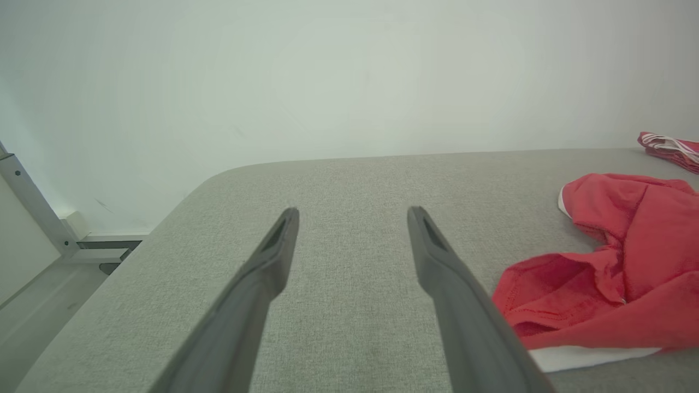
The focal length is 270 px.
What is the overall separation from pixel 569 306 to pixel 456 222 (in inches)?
5.35

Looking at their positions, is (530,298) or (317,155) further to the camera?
(317,155)

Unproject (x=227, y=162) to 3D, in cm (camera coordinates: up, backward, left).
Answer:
(12.1, -72.1, 33.4)

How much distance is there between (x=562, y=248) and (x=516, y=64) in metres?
0.533

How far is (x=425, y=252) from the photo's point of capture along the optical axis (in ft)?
0.286

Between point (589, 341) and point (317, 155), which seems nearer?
point (589, 341)

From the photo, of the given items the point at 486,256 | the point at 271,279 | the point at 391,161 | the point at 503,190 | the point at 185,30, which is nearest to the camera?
the point at 271,279

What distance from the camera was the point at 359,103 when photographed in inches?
25.62

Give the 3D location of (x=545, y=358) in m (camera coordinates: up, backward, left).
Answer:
(-0.116, -0.193, -0.148)

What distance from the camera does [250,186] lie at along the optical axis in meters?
0.451

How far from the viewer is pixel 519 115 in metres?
0.663

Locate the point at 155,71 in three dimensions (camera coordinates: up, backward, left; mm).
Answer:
(322, -609, 462)

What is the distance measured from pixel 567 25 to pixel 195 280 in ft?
2.835

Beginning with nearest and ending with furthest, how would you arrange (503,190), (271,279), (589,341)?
(271,279) → (589,341) → (503,190)

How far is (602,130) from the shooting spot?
0.678 metres

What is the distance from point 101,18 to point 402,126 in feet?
2.418

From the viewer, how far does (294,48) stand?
0.593m

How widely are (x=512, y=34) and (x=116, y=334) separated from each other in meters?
0.842

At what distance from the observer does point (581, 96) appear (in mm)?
638

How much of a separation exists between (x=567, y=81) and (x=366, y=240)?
695 millimetres

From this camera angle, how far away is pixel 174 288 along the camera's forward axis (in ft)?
0.882

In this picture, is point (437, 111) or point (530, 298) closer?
point (530, 298)

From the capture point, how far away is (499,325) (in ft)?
0.198
